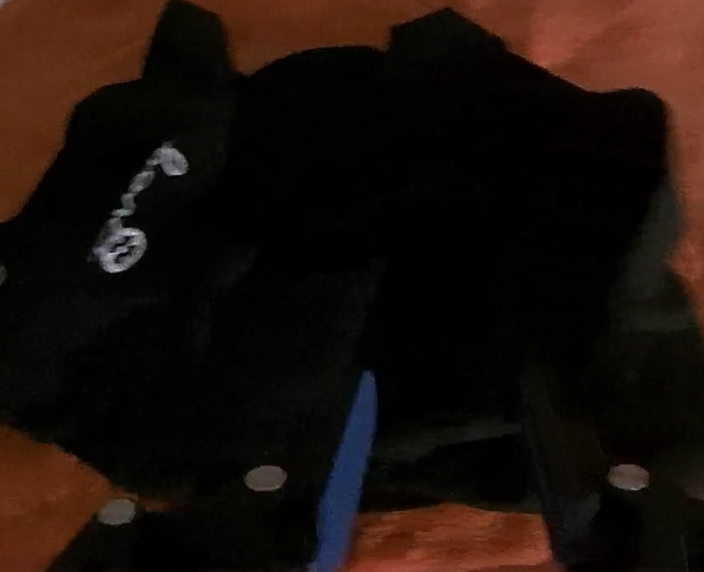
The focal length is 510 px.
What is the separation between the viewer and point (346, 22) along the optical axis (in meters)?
0.33

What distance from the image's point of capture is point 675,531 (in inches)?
2.27

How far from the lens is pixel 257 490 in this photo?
0.271 feet

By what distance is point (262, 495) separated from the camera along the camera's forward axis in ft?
0.27

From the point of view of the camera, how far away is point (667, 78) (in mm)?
226

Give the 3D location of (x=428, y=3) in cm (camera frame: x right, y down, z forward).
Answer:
(4.7, -19.8, 31.7)

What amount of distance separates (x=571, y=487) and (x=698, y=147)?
0.21 meters

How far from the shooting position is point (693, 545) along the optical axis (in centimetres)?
6.0

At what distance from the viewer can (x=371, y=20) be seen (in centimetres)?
32.6

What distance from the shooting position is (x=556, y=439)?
0.09 metres

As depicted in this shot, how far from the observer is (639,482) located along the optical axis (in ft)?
0.23

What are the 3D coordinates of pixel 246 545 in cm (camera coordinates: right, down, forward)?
(-1.7, 3.9, 7.0)

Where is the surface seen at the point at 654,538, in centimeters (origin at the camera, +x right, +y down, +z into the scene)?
(4.1, 3.8, 5.8)
